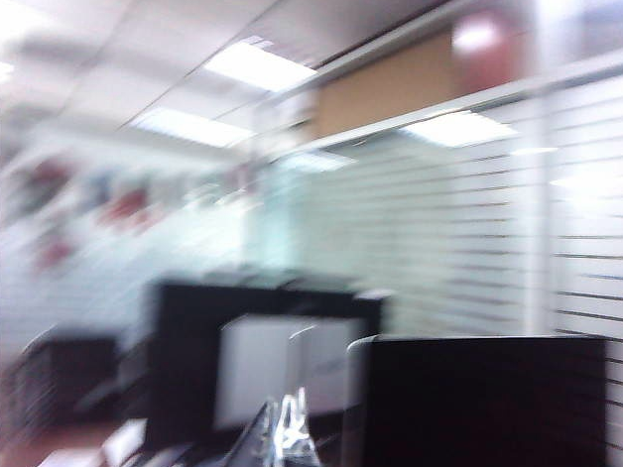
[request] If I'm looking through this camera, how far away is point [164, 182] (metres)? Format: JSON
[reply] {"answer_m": 2.90}
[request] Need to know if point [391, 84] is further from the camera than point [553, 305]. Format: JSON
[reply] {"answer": true}
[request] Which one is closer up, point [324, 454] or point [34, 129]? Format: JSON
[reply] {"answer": "point [324, 454]"}
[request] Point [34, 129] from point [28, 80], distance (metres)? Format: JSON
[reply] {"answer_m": 0.28}
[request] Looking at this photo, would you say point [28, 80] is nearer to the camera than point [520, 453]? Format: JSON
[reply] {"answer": false}
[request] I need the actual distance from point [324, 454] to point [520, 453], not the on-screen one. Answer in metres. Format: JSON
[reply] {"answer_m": 0.56}
